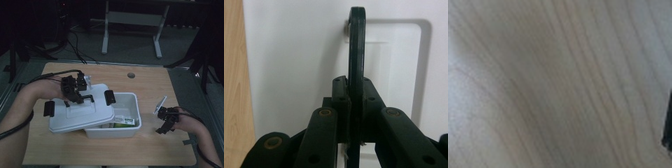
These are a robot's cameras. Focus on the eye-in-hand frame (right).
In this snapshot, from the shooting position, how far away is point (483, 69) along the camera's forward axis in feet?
0.495

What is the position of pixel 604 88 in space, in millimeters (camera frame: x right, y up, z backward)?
(17, -2, -159)

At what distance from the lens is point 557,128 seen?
16.0cm

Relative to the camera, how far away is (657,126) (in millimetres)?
166

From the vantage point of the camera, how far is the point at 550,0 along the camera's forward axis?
14.8 cm

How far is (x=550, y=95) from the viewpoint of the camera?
0.515ft

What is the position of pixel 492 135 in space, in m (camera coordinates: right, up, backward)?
(-0.028, -0.021, -0.157)

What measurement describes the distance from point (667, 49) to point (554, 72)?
4.6 centimetres

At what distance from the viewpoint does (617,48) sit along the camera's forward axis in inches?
6.14

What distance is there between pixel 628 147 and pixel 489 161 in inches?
2.31

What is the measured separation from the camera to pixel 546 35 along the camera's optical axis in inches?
5.95

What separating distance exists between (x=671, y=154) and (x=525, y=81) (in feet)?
0.224

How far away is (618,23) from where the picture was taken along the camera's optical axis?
154 mm

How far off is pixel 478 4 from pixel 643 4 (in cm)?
6.4

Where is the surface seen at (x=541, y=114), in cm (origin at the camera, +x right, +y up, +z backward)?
(-0.8, -1.2, -15.8)

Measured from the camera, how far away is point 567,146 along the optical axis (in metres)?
0.163
